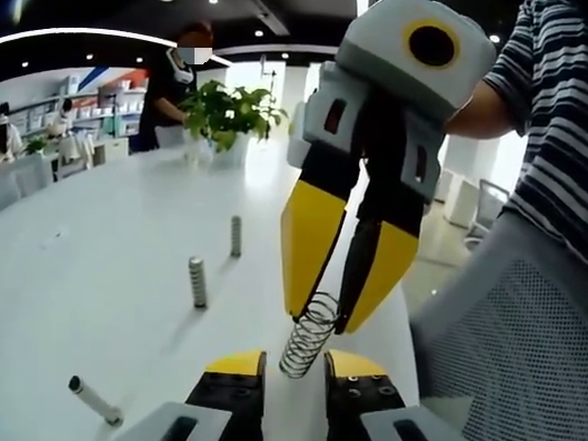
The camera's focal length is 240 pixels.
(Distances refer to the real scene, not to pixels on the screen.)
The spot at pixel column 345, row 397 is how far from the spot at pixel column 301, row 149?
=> It comes to 3.8 inches.
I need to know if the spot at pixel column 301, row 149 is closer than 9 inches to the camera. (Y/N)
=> Y.
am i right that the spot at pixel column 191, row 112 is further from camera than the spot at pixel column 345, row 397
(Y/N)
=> Y.
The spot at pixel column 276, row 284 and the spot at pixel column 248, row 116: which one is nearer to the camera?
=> The nearer one is the spot at pixel column 276, row 284.
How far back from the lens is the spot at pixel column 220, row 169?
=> Close to 30.1 inches.
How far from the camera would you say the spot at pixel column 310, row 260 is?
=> Maybe 3.1 inches.
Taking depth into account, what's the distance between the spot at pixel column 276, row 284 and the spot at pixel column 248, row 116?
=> Estimated: 26.1 inches.
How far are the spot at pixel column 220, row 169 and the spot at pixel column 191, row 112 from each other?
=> My estimate is 10.6 inches.
